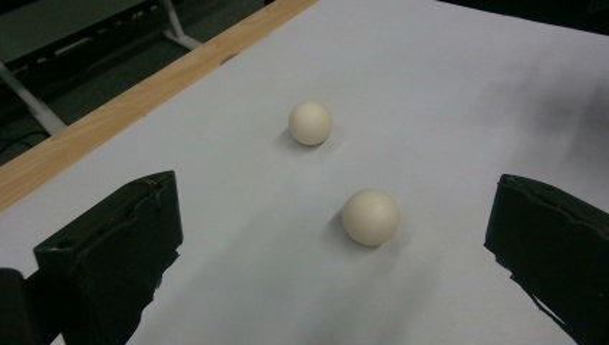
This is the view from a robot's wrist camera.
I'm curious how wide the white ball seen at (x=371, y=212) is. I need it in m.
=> 0.038
